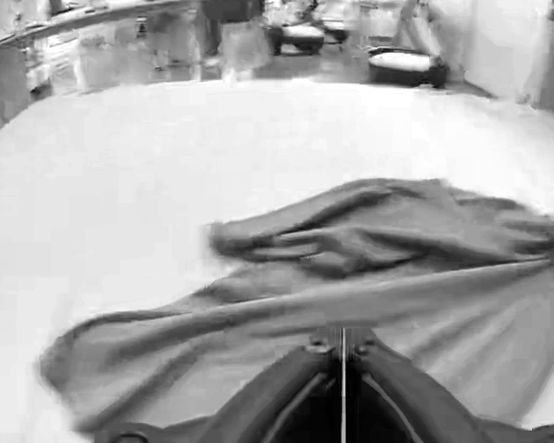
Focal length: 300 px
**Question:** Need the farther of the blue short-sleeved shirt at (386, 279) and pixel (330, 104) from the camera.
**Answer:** pixel (330, 104)

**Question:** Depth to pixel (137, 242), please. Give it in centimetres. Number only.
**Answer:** 36.0

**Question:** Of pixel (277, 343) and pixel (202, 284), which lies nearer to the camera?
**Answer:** pixel (277, 343)

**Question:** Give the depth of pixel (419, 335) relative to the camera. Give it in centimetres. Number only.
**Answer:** 23.7

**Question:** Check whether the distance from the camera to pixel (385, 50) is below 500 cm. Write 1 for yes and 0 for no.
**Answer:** 1

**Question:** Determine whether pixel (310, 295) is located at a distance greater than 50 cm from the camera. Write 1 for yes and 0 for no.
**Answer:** 0

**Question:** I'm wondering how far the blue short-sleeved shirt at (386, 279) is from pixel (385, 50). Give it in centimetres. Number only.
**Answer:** 257.2

